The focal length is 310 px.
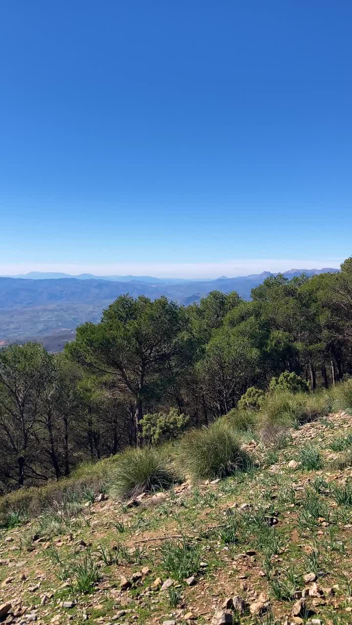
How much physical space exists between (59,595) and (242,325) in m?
20.7

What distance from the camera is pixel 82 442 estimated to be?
81.5 feet

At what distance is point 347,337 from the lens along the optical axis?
82.4 feet

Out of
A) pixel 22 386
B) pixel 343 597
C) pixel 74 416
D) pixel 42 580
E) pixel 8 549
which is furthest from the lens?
pixel 74 416

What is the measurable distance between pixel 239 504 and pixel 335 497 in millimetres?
1349

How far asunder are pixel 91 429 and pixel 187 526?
2093 centimetres

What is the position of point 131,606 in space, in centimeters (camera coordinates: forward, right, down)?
(313, -44, 295)

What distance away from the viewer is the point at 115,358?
57.4ft

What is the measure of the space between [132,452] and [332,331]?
22.7 meters

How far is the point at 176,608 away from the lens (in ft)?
9.72

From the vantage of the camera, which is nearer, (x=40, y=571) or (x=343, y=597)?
(x=343, y=597)

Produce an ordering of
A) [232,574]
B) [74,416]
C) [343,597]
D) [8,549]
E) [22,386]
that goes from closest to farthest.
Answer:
[343,597]
[232,574]
[8,549]
[22,386]
[74,416]

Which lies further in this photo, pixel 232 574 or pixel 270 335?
pixel 270 335

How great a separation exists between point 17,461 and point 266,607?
65.0ft

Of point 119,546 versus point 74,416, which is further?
point 74,416

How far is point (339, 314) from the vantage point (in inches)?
1045

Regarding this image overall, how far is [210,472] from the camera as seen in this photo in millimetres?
6246

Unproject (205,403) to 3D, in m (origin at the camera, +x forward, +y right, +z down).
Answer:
(24.88, 2.32, 7.23)

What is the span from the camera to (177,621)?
9.19 feet

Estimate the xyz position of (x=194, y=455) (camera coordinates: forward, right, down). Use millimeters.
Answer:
(6578, 397, 3016)

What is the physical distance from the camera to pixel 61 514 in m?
6.20

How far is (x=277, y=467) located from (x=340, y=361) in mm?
28744

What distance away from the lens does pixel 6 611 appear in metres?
3.46
